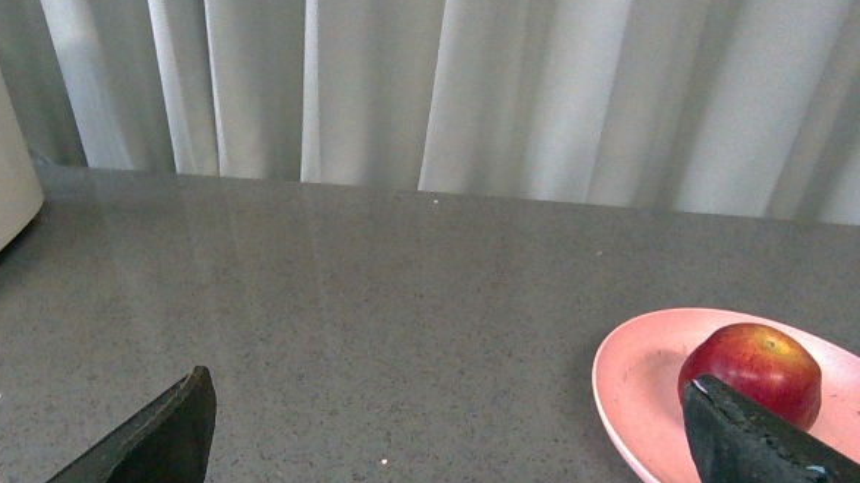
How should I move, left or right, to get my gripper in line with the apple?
right
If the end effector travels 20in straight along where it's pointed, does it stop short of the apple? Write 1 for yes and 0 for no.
0
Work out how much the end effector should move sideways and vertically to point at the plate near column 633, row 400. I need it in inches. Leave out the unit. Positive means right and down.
6.7, 9.0
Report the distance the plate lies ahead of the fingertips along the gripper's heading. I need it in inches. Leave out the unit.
9.7
